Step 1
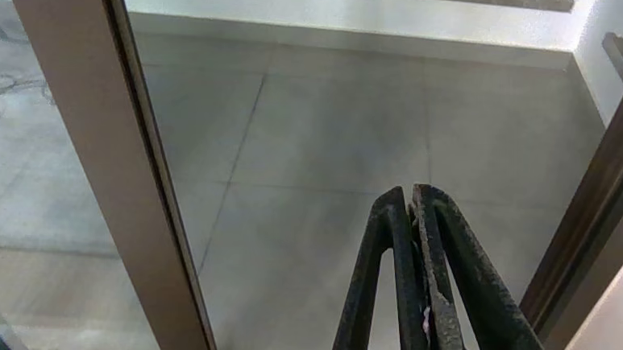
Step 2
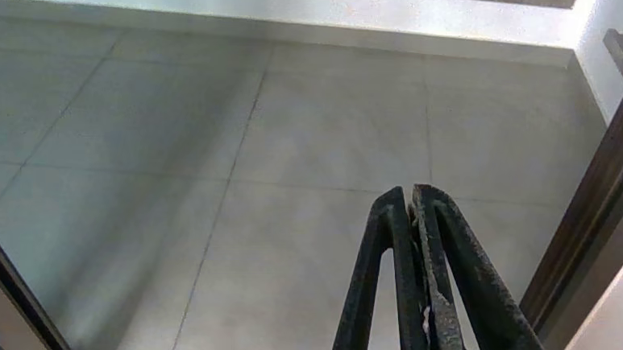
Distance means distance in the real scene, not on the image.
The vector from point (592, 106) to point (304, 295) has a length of 1.26 meters.
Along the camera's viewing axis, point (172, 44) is 2.04 meters out.
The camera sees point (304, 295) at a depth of 1.27 meters.
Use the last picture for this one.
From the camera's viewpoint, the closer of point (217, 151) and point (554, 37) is point (217, 151).
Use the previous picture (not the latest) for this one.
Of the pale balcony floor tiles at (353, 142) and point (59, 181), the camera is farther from the pale balcony floor tiles at (353, 142).
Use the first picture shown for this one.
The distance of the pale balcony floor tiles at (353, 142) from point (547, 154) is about 0.63 meters.
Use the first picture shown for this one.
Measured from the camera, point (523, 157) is 1.61 meters away.
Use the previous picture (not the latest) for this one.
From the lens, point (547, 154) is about 1.61 meters away.
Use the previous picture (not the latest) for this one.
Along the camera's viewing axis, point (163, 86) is 1.88 meters out.
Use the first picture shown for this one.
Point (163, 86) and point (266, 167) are 0.55 meters apart.
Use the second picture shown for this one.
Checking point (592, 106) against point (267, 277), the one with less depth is point (267, 277).
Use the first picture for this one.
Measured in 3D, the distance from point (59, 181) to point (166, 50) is 1.44 meters.
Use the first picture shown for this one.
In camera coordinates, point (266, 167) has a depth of 1.60 meters.
